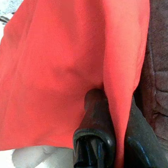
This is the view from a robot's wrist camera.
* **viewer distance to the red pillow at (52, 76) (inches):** 4.1
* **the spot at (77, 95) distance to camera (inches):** 4.0
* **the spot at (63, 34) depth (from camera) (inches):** 3.6
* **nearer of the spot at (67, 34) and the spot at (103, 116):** spot at (103, 116)
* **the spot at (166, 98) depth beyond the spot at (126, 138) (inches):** 1.9
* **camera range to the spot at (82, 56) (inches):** 3.4
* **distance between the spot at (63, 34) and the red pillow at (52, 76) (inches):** 1.2
